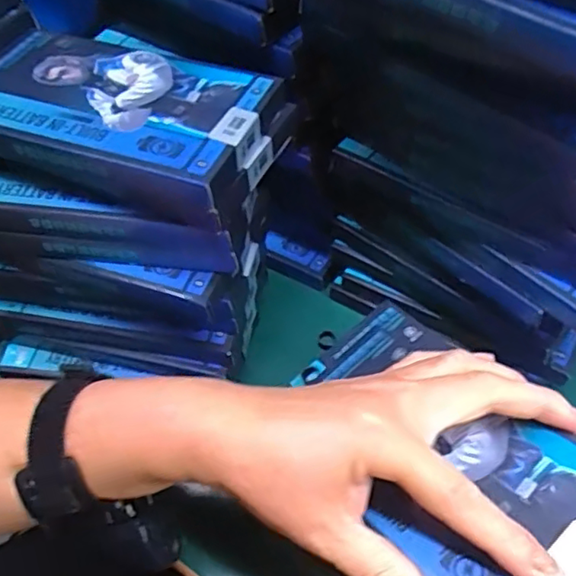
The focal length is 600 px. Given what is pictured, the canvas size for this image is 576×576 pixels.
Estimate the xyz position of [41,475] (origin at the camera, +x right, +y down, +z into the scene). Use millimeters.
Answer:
(-120, 92, 281)

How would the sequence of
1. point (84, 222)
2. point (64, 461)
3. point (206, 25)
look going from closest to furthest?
1. point (64, 461)
2. point (84, 222)
3. point (206, 25)

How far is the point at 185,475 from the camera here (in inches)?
10.48

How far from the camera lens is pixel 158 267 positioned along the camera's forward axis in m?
0.338

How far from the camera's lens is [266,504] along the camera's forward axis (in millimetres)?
245

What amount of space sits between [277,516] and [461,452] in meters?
0.092

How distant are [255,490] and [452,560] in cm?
8.6

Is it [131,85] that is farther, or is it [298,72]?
[298,72]

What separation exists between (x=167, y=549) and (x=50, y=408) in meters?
0.099

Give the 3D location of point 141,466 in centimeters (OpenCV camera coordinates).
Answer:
(-6.8, 8.2, 26.7)

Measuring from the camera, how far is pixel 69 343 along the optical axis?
39.7cm

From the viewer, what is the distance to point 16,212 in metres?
0.322

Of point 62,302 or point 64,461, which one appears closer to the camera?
point 64,461

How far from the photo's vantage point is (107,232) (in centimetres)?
32.3

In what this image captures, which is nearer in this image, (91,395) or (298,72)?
(91,395)

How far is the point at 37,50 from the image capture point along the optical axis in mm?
353

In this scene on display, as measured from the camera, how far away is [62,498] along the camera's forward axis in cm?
28.1

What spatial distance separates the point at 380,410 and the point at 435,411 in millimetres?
28

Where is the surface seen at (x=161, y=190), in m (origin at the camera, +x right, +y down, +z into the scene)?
(-0.063, -0.047, 0.300)

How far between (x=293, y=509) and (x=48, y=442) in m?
0.124

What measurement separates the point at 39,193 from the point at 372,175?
192 mm

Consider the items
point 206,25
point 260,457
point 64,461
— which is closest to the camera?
point 260,457

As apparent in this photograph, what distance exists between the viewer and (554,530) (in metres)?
0.235
